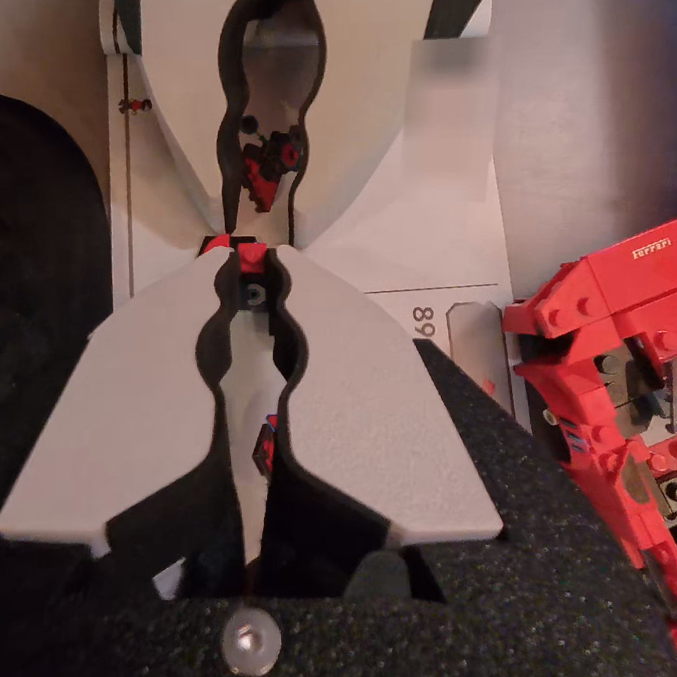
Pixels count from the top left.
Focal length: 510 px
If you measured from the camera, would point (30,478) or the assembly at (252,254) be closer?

It looks like point (30,478) is nearer.

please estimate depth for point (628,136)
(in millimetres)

Estimated at 179 mm.

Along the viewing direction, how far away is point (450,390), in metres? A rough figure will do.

The camera is 0.09 m from point (450,390).

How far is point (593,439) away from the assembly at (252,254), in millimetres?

Somewhere around 100 mm.

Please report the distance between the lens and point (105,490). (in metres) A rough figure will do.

Roughly 0.07 m from the viewpoint.

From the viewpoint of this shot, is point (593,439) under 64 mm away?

No

